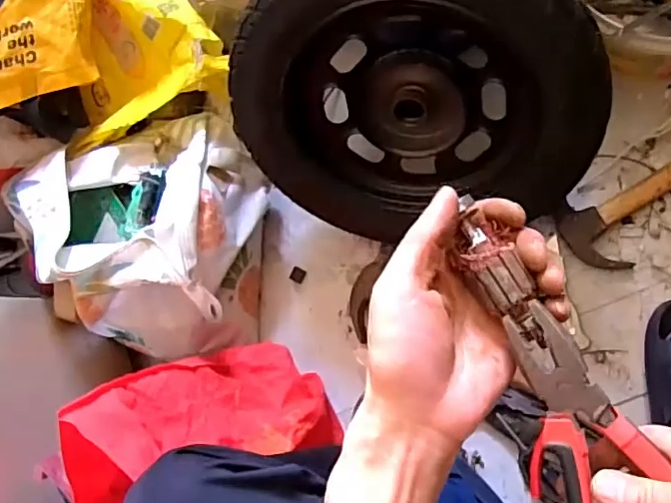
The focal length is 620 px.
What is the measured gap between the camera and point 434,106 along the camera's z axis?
620 mm

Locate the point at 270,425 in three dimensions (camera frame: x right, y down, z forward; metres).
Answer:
(-0.080, 0.197, 0.697)

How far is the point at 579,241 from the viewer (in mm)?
700

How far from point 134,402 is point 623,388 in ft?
1.836

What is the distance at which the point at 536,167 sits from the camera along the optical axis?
2.077 feet

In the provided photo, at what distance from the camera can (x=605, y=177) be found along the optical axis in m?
0.719

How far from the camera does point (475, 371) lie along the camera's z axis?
1.047 feet

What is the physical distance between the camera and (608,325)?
69.1 cm

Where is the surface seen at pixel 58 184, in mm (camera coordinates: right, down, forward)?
(-363, -99, 742)

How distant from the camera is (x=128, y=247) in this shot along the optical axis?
68.8 centimetres

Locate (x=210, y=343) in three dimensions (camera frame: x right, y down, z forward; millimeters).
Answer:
(-165, 113, 787)

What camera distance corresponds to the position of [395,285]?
1.008 ft

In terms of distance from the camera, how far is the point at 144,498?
38.0 centimetres
